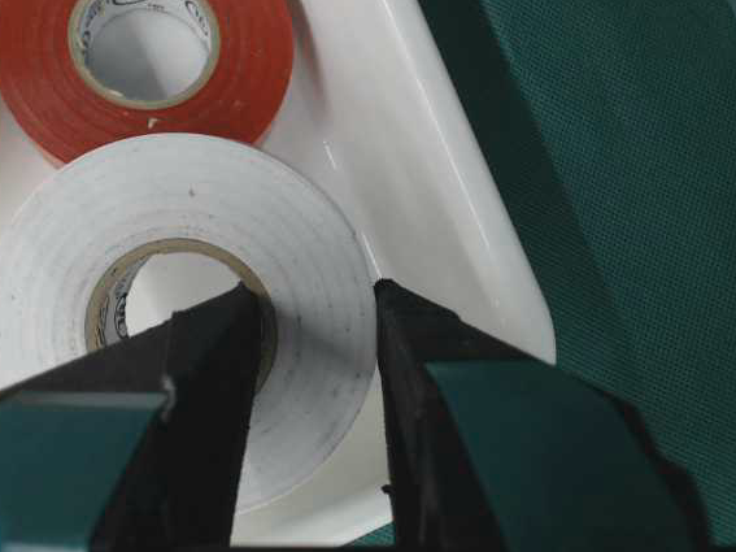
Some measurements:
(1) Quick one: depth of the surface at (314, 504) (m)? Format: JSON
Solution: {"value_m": 0.208}
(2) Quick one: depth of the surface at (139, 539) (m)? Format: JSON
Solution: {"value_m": 0.081}
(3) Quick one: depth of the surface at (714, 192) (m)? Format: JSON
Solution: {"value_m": 0.258}
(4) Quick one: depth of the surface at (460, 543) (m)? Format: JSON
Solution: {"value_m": 0.077}
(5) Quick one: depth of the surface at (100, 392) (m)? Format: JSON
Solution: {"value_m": 0.092}
